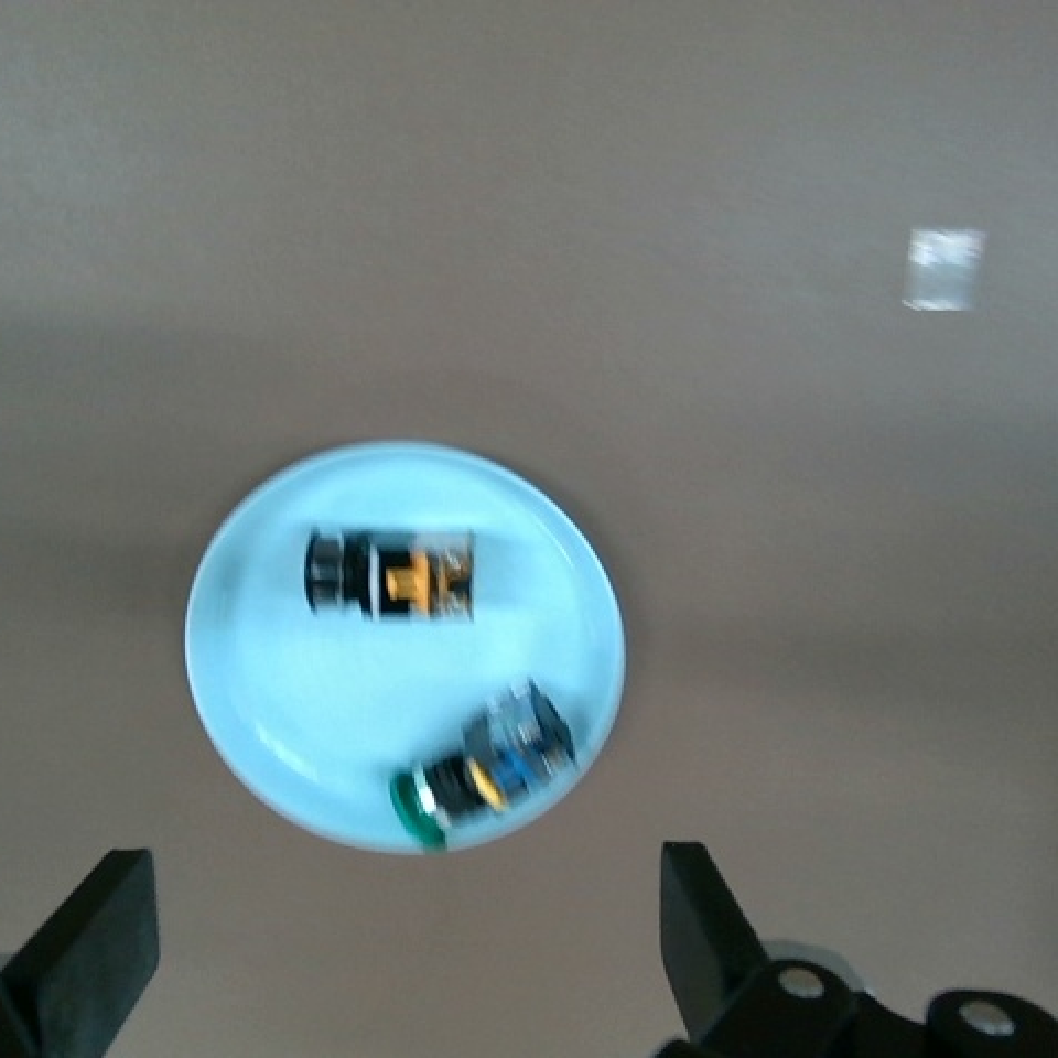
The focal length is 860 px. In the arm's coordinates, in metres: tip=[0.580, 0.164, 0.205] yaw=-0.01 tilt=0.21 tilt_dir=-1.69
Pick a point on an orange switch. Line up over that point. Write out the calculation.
Orange switch: pixel (391, 576)
Where the gripper would land: (452, 556)
Error right in the image ≈ -0.023 m
Error up in the image ≈ -0.004 m
Image right, in the arm's axes = (cos(yaw), sin(yaw)) = (cos(-0.01), sin(-0.01)) = (1.000, -0.010)
Image up, in the arm's axes = (-sin(yaw), cos(yaw)) = (0.010, 1.000)
Move = error right × image right + error up × image up = -0.023 × (1.000, -0.010) + (-0.004) × (0.010, 1.000) = (-0.023, -0.004) m
Target = tip + move = (0.580, 0.164) + (-0.023, -0.004) = (0.557, 0.160) m
Distance to move = √((-0.023)² + (-0.004)²) = 0.023 m
Already lined up (within 0.02 m)? 0.023 ≥ 0.02, so no
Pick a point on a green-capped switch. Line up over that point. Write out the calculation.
Green-capped switch: pixel (483, 772)
Where the gripper would land: (452, 556)
Error right in the image ≈ 0.012 m
Error up in the image ≈ -0.092 m
Image right, in the arm's axes = (cos(yaw), sin(yaw)) = (cos(-0.01), sin(-0.01)) = (1.000, -0.010)
Image up, in the arm's axes = (-sin(yaw), cos(yaw)) = (0.010, 1.000)
Move = error right × image right + error up × image up = 0.012 × (1.000, -0.010) + (-0.092) × (0.010, 1.000) = (0.011, -0.092) m
Target = tip + move = (0.580, 0.164) + (0.011, -0.092) = (0.591, 0.072) m
Distance to move = √(0.011² + (-0.092)²) = 0.093 m
Already lined up (within 0.02 m)? 0.093 ≥ 0.02, so no
